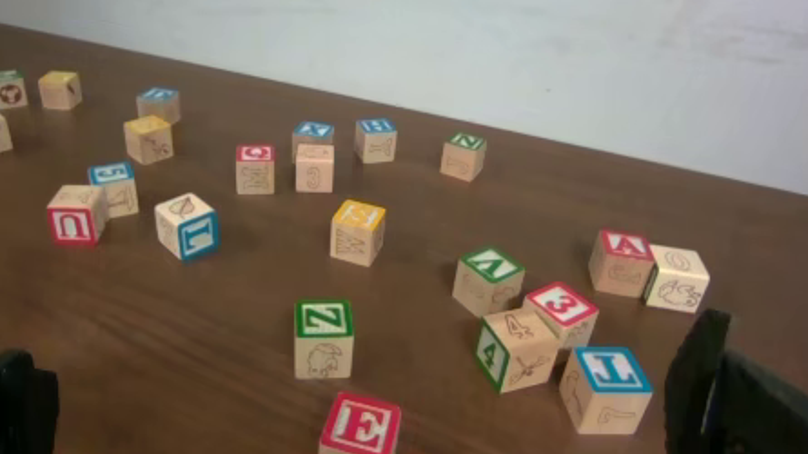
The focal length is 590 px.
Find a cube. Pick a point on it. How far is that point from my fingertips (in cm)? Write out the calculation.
Where the fingertips would meet: at (331, 386), depth: about 9.5 cm
Cube: at (605, 389), depth: about 28.3 cm
Ahead = object depth - fingertip depth = 28.3 - 9.5 = 18.8 cm
Right of the fingertips: about 13.2 cm
Down from the fingertips: about 7.1 cm
Total distance = sqrt(ahead^2 + right^2 + down^2) = sqrt(18.8^2 + 13.2^2 + 7.1^2) = 24.0 cm
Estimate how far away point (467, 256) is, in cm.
37.1
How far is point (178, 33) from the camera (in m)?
0.76
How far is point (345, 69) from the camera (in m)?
0.68
